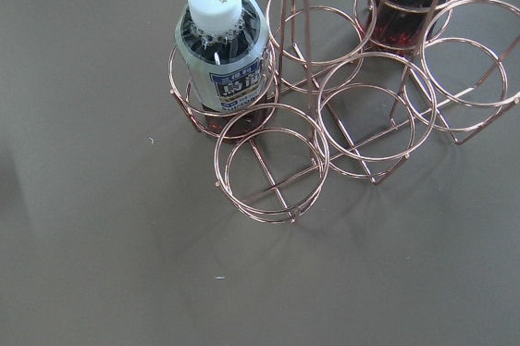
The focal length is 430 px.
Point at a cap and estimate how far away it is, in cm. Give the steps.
Pixel: (215, 4)
Edges: (189, 5), (241, 5)
Span in pixels = 241 − 189 = 52 px
True span ≈ 3.0 cm
Distance from the camera = focal length × true span / span in pixels = 430 × 3.0 / 52 = 24.8 cm
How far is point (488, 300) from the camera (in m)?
0.39
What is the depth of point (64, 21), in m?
0.50
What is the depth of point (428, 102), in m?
0.43
